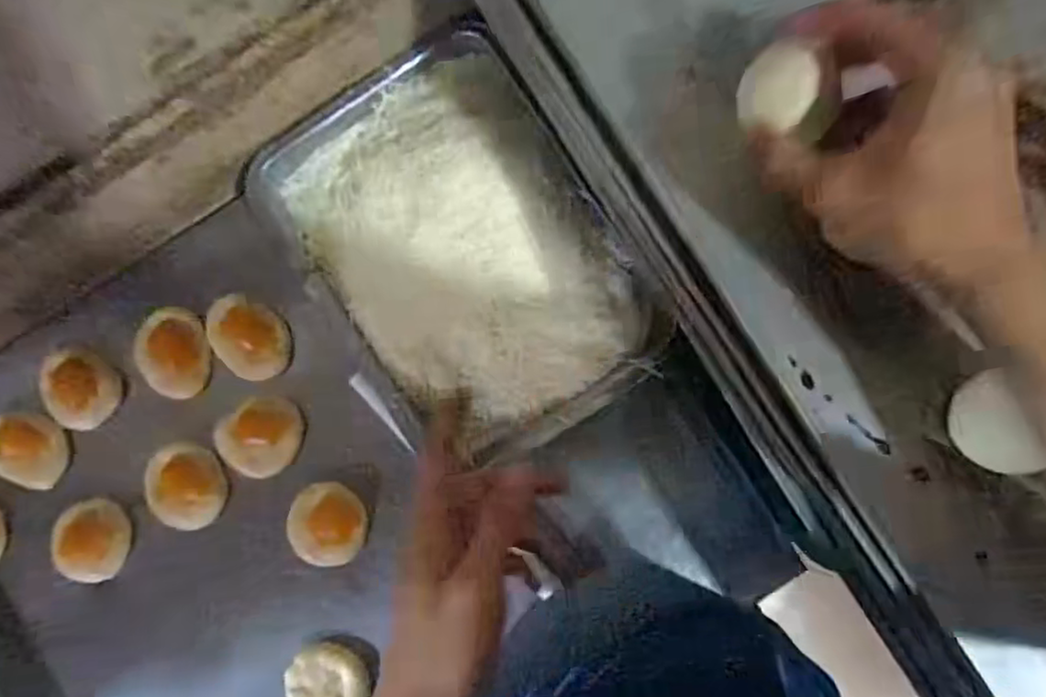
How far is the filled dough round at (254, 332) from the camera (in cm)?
60.0
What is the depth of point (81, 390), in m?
0.604
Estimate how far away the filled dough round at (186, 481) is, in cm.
59.2
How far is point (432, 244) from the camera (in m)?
0.531
